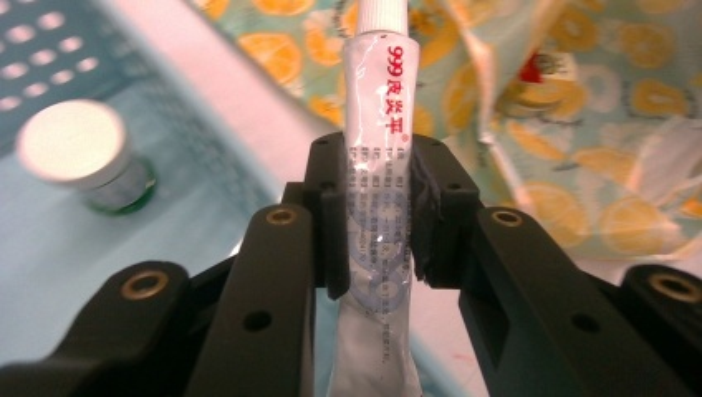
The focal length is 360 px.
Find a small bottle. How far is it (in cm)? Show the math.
Position in the image: (73, 148)
Edge pixels: (72, 186), (113, 111)
Size in pixels = √((113 − 72)² + (186 − 111)²) = 85 px
True size ≈ 3.8 cm
Distance = focal length × true size ÷ size in pixels = 360 × 3.8 ÷ 85 = 16.1 cm
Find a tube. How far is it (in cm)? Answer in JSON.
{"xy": [373, 371], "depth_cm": 8.7}
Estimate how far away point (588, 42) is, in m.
0.306
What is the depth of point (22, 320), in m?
0.180
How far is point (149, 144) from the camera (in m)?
0.219
